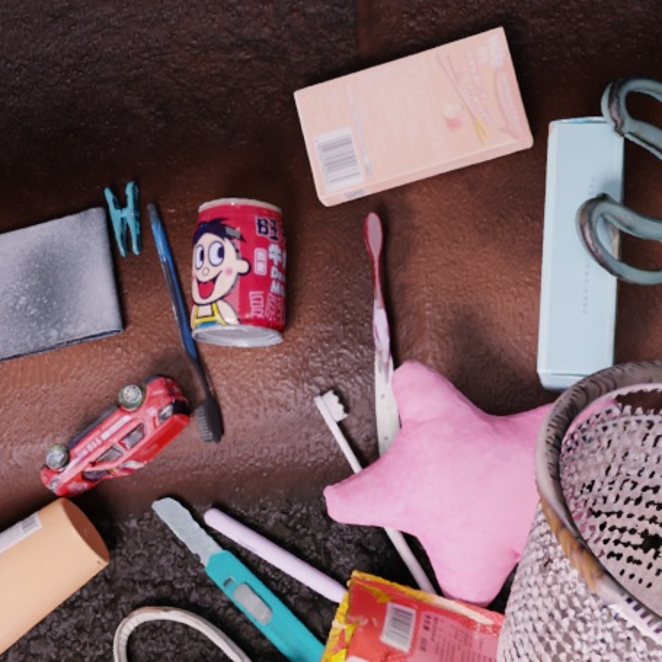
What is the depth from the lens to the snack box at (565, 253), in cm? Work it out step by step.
Opposite edges: (582, 117), (568, 387)
Real size across the line of sight ≈ 18.2 cm
Size in pixels = √((582 - 568)² + (387 - 117)²) = 270 px
Focal length ≈ 1340 px
Distance from the camera = focal length × real size / size in pixels = 1340 × 18.2 / 270 = 90.3 cm
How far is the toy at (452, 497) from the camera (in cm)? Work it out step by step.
Opposite edges: (553, 405), (442, 591)
Real size across the line of sight ≈ 14.6 cm
Size in pixels = √((553 - 442)² + (591 - 405)²) = 217 px
Distance from the camera = focal length × real size / size in pixels = 1340 × 14.6 / 217 = 90.2 cm
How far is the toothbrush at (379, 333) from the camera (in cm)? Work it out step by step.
Opposite edges: (373, 212), (390, 447)
Real size across the line of sight ≈ 16.8 cm
Size in pixels = √((390 - 373)² + (447 - 212)²) = 236 px
Distance from the camera = focal length × real size / size in pixels = 1340 × 16.8 / 236 = 95.4 cm
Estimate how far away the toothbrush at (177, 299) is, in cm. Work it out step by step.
Opposite edges: (156, 205), (215, 443)
Real size across the line of sight ≈ 18.1 cm
Size in pixels = √((215 - 156)² + (443 - 205)²) = 245 px
Distance from the camera = focal length × real size / size in pixels = 1340 × 18.1 / 245 = 99.0 cm
